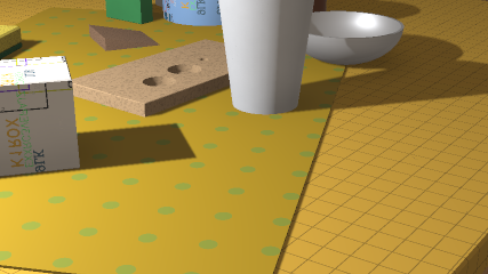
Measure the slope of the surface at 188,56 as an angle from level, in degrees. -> 0
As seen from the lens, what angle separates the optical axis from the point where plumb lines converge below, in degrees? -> 69
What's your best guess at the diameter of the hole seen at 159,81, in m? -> 0.03
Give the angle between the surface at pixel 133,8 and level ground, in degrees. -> 90
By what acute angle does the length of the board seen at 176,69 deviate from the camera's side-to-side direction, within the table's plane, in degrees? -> 52
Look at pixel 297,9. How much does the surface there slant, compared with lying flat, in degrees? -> 83
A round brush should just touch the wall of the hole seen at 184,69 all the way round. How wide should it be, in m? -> 0.03
